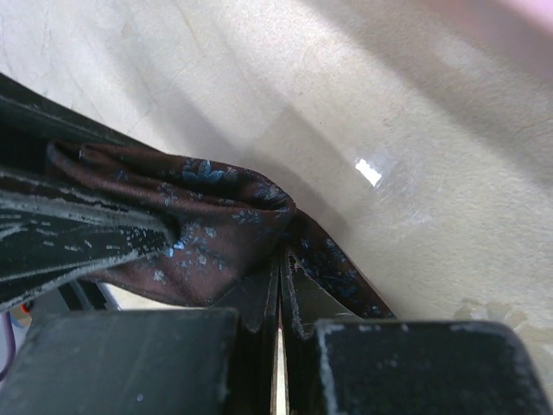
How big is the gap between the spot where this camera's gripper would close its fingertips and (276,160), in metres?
0.04

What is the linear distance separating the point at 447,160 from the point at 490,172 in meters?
0.01

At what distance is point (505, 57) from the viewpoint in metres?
0.10

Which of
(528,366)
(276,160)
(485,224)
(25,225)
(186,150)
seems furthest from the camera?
(186,150)

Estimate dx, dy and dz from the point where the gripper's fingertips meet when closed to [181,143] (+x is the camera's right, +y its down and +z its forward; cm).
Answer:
(-5.3, -5.5, 3.3)

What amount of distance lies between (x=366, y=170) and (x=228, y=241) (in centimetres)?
6.1

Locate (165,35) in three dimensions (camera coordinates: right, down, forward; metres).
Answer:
(-0.061, -0.092, 0.175)

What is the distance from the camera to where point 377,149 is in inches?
4.94

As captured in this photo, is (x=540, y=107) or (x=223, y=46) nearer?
(x=540, y=107)

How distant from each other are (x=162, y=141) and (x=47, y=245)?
0.11 meters

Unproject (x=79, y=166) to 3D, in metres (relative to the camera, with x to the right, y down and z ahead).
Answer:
(-0.054, -0.012, 0.089)

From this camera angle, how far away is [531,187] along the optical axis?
10.2cm

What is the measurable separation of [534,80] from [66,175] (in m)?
0.13

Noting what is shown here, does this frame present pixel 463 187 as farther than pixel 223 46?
No

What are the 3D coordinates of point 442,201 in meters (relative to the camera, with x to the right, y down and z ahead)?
(0.055, -0.004, 0.116)

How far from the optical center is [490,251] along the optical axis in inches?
4.35

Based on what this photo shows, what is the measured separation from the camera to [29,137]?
0.293ft

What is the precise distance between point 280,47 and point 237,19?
0.089 ft

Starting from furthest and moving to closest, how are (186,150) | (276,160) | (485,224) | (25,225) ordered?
1. (186,150)
2. (276,160)
3. (485,224)
4. (25,225)

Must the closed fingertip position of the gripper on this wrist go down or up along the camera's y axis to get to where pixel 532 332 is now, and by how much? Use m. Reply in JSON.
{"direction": "down", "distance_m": 0.020}

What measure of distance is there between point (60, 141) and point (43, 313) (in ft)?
0.89

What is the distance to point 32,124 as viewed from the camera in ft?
0.28

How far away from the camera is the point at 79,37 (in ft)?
0.71

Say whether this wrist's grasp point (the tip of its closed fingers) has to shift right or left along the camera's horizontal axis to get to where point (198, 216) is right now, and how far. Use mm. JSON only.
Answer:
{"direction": "left", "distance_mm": 23}

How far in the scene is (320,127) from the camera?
13.7cm

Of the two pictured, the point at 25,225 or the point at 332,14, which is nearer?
the point at 25,225

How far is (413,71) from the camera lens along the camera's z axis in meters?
0.12
